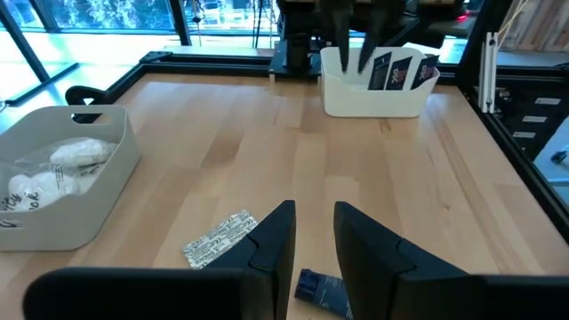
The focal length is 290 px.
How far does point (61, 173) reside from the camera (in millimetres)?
327

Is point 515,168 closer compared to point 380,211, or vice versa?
point 380,211

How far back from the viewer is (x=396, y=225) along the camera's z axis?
35.3cm

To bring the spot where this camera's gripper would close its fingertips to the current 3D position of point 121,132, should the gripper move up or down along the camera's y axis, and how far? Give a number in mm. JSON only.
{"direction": "up", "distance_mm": 66}

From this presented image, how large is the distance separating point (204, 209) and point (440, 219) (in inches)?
11.86

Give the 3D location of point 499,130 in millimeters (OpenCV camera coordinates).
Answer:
(369, -57, 495)

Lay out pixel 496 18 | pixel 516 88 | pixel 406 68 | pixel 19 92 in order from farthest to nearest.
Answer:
pixel 19 92, pixel 516 88, pixel 496 18, pixel 406 68

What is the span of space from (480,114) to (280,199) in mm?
431

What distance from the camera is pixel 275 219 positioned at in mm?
87

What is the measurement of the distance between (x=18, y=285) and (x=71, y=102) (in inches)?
15.02

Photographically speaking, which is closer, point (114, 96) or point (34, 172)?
point (34, 172)

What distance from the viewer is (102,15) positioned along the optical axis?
128.53 inches

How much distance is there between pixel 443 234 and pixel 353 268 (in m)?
0.314

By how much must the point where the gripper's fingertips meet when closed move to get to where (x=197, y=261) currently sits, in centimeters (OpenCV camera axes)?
(-10.9, 9.0, 20.7)

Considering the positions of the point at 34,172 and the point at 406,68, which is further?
the point at 406,68

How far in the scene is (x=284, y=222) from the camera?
8.4cm

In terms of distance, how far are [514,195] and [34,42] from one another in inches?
176.57

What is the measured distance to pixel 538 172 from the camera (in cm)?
41.7

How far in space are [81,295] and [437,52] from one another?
0.880m

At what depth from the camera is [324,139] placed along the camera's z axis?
1.589 feet

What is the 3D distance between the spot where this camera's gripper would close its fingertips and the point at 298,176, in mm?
309

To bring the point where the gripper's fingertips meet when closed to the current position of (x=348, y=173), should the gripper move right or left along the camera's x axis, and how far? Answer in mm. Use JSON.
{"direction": "right", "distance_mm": 80}

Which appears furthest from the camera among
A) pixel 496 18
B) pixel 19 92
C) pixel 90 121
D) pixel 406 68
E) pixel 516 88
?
pixel 19 92

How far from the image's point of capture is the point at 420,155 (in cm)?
45.1

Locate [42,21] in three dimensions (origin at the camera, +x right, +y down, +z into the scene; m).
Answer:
(-2.899, -1.672, 3.376)

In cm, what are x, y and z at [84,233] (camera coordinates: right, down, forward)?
(-23.2, 8.0, 32.5)

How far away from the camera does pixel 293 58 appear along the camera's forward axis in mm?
621
